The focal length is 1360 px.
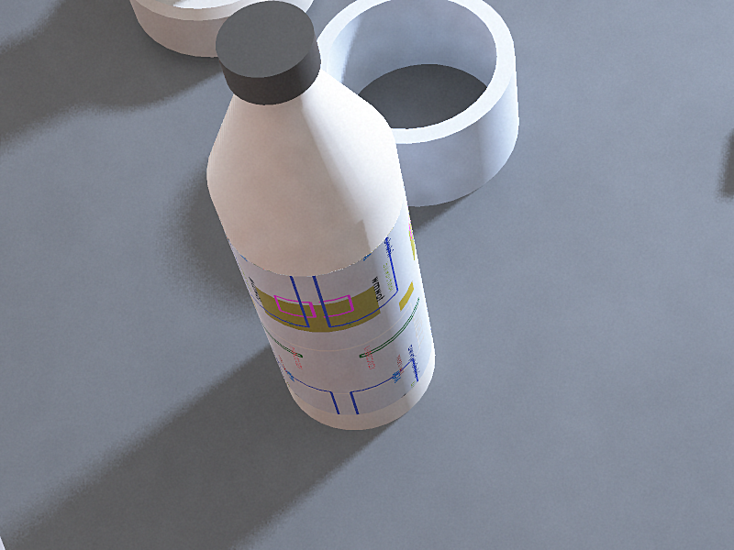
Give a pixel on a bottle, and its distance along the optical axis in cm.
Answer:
(318, 224), 43.9 cm

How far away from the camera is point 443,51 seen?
0.651m

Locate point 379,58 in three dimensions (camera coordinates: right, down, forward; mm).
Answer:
(6, -104, 651)

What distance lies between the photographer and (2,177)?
66.0cm

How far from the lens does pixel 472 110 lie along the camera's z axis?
583 millimetres

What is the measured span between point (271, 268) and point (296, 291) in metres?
0.014

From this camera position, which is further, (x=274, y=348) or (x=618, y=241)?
(x=618, y=241)

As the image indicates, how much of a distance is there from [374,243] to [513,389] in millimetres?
134

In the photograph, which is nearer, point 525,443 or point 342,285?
point 342,285

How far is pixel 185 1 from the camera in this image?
0.657 meters

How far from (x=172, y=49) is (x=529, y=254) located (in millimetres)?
216

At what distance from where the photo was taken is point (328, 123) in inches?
16.74

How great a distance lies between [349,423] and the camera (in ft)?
1.838

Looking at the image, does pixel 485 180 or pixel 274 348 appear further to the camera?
pixel 485 180

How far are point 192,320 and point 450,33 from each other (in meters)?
0.181

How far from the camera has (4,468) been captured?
57.7cm

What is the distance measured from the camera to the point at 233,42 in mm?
406

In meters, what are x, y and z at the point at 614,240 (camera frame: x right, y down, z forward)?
(0.109, -0.015, 0.596)
